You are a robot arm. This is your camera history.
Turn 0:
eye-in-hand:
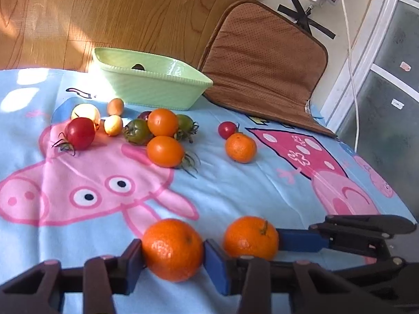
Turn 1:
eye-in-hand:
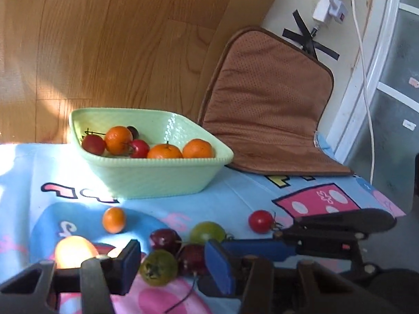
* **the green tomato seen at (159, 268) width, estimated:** 2.5 centimeters
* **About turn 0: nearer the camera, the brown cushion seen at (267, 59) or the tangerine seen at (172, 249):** the tangerine
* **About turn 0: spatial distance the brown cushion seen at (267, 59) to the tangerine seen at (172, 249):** 56.7 centimeters
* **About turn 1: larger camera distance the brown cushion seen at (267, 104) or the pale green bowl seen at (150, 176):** the brown cushion
